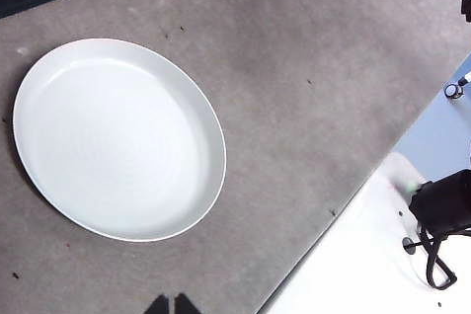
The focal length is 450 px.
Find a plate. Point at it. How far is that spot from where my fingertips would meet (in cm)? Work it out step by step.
Where the fingertips would meet: at (175, 307), depth ≈ 12.3 cm
Plate: at (117, 139), depth ≈ 38.8 cm
Forward = object depth - fingertip depth = 38.8 - 12.3 = 26.5 cm
Right of the fingertips ≈ -4.8 cm
Down from the fingertips ≈ -8.2 cm
Distance = sqrt(forward^2 + right^2 + down^2) = sqrt(26.5^2 + (-4.8)^2 + (-8.2)^2) = 28.2 cm
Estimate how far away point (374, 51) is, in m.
0.61
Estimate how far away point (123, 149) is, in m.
0.39
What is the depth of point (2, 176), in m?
0.34
